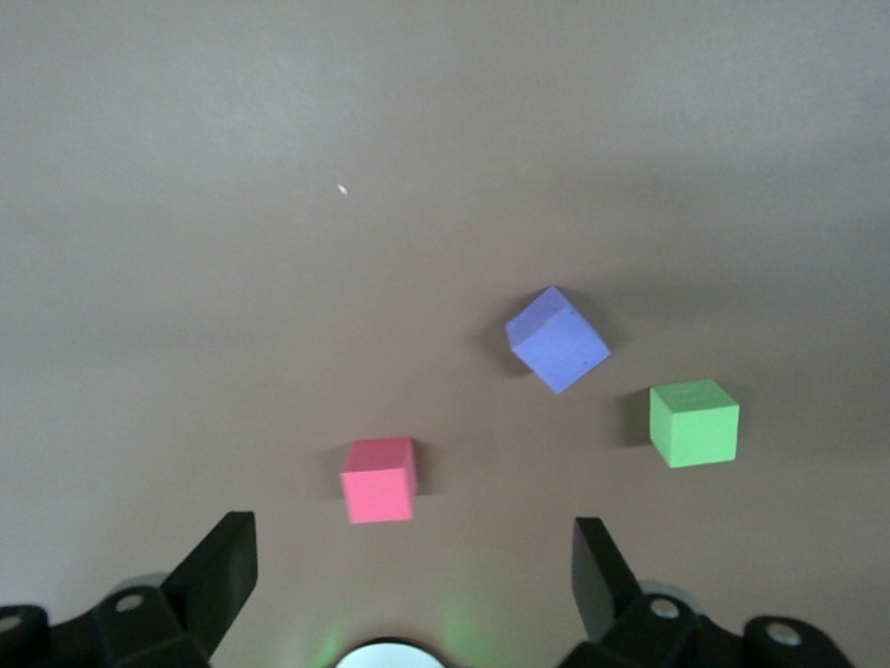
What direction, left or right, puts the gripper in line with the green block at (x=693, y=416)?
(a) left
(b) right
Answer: b
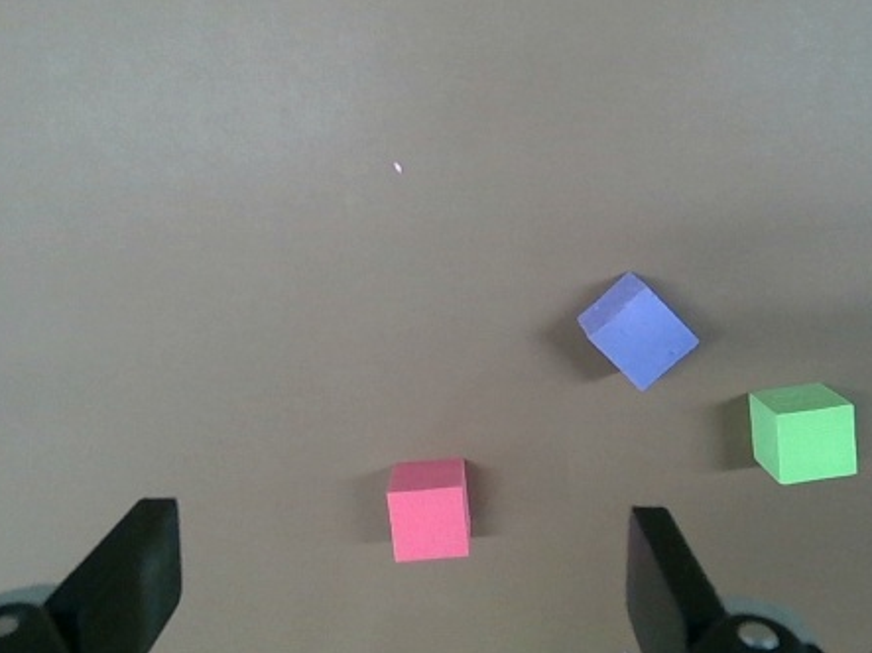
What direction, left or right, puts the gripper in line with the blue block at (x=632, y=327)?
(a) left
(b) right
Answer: b
